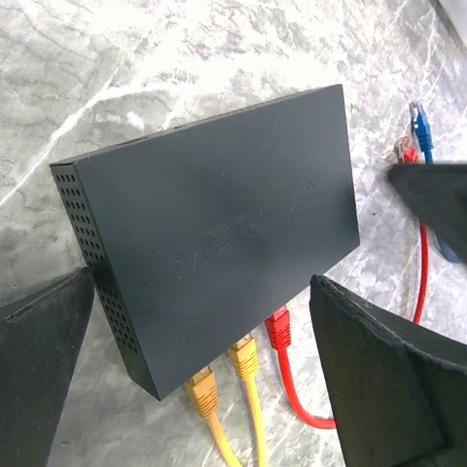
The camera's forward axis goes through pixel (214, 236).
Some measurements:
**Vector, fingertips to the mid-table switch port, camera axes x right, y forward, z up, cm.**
2.1, 4.6, -3.7

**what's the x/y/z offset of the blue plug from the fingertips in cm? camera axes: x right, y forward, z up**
18.0, 17.2, 11.7

